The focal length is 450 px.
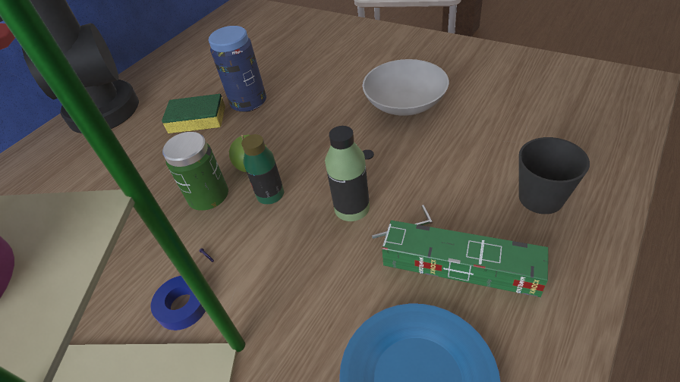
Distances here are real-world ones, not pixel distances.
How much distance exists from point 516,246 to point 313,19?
0.761m

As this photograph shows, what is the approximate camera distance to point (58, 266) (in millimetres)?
289

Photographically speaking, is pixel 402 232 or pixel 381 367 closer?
pixel 381 367

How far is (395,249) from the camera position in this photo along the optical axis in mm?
548

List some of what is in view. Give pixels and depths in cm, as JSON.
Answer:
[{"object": "cup", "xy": [549, 166], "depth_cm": 61.9}, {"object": "jar", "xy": [237, 68], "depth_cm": 77.1}]

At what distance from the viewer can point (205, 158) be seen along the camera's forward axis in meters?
0.625

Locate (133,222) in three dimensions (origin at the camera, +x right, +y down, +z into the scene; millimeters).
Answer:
(-313, 48, 684)

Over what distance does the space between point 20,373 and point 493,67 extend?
32.74 inches

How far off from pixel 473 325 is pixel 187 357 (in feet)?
1.088

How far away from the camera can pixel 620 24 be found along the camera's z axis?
235.6 cm

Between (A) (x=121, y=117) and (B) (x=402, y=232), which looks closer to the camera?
(B) (x=402, y=232)

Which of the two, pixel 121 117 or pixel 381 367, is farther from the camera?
pixel 121 117

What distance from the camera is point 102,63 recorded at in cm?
78.5

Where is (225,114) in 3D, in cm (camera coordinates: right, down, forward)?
(-21.4, -14.3, 84.5)

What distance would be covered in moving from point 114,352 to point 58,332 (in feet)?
1.047

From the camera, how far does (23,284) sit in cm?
28.2

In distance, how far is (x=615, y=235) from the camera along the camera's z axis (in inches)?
22.47

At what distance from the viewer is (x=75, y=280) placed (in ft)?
0.917
